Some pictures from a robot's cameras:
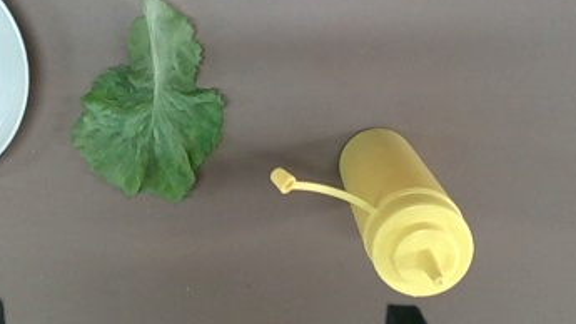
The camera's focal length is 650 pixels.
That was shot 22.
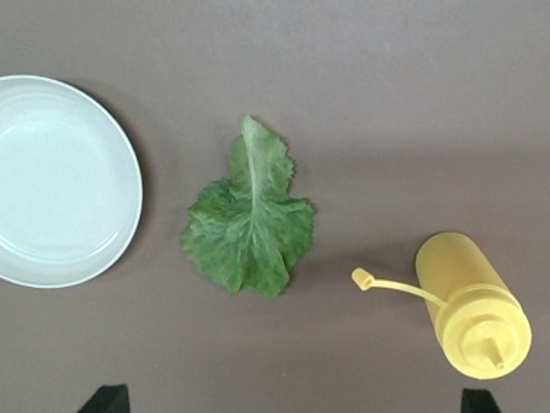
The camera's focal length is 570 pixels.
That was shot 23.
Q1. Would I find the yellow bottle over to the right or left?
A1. right

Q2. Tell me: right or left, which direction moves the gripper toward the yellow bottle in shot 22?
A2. right

